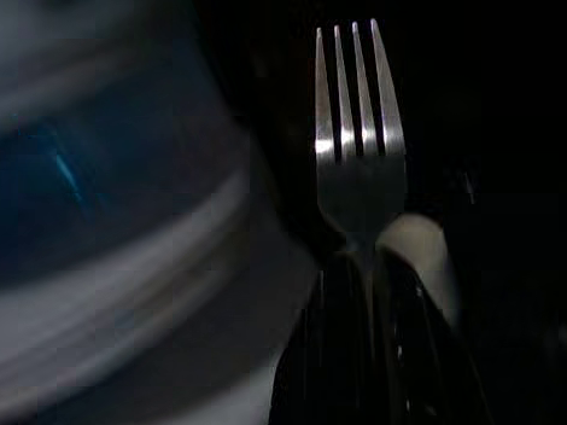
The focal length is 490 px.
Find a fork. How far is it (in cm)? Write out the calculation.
Pixel: (360, 179)
Edges: (316, 173), (404, 170)
Apparent size = sqrt((404 - 316)^2 + (173 - 170)^2) = 88 px
Real size: about 2.1 cm
Distance = focal length * real size / apparent size = 490 * 2.1 / 88 = 11.7 cm
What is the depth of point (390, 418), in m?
0.07
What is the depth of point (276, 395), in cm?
7.6
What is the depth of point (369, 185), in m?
0.12
